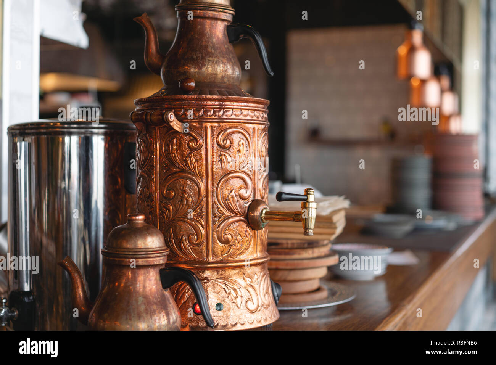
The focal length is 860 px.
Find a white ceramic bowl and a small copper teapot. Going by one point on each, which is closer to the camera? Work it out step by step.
White ceramic bowl: pixel (360, 261), depth ≈ 224.5 cm
Small copper teapot: pixel (134, 283), depth ≈ 136.5 cm
Comparison: 136.5 < 224.5
Closer: small copper teapot
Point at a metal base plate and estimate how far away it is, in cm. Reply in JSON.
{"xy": [330, 301], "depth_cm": 189.5}
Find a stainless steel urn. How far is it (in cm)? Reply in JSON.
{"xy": [64, 209], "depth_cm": 161.3}
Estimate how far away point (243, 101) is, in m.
1.543
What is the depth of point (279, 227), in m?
1.969
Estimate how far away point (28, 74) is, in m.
2.331
